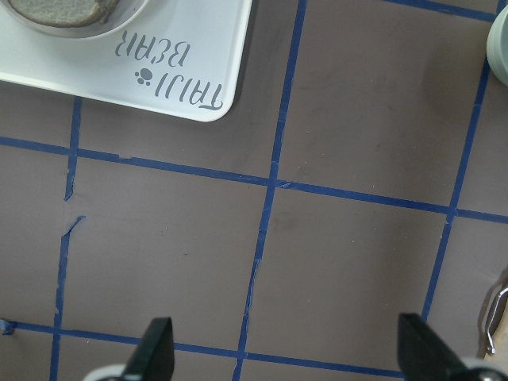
**How far into the scene is the bread, counting from the camera (cm)? Round it. Say it as you would aloud.**
forty centimetres

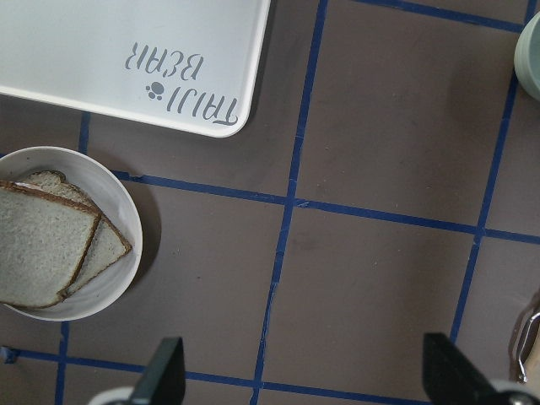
**How far into the scene is the dark-crusted white bread slice seen at (47, 229), counting from the camera (cm)? Round it. Say it as you would aloud.**
forty-four centimetres

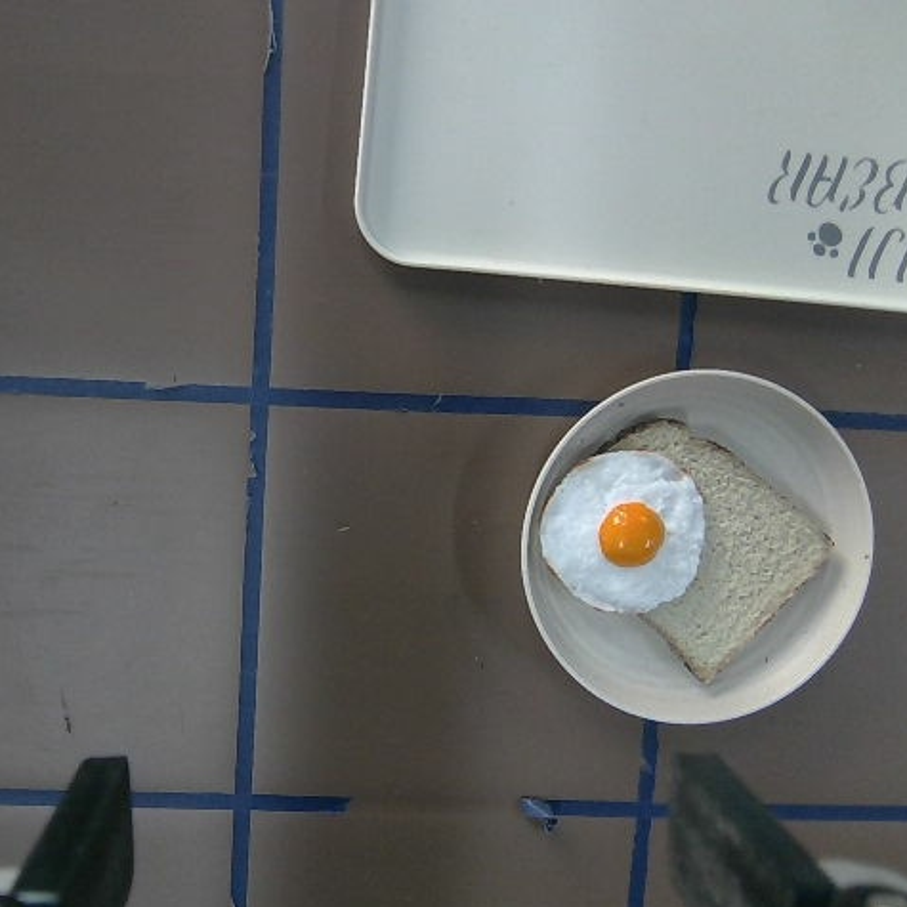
**How far into the scene is the egg, counting from the camera (cm)? Round it. Say it as you would aloud.**
forty-eight centimetres

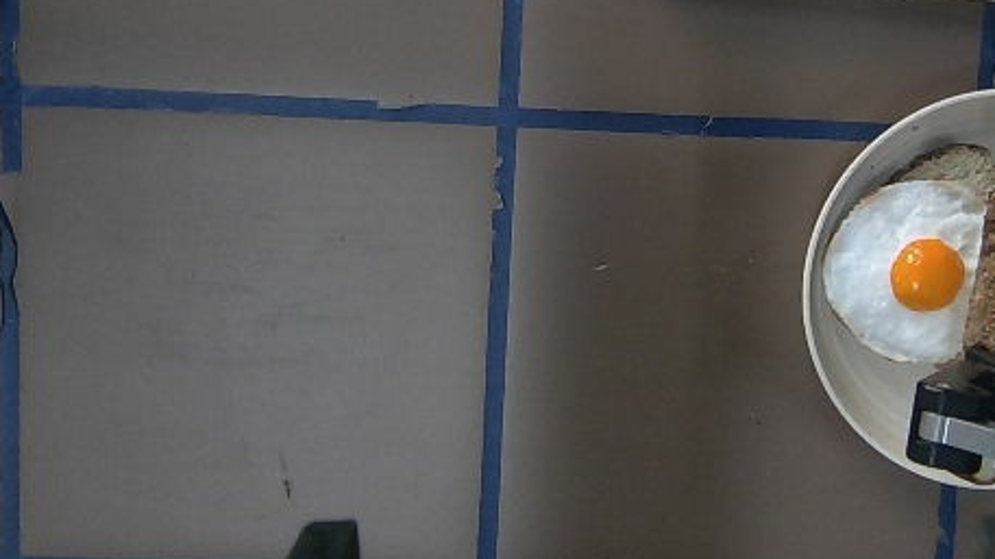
**How far into the scene is the egg, counting from the camera (cm)? Round it. Say it as you would aloud.**
forty-nine centimetres

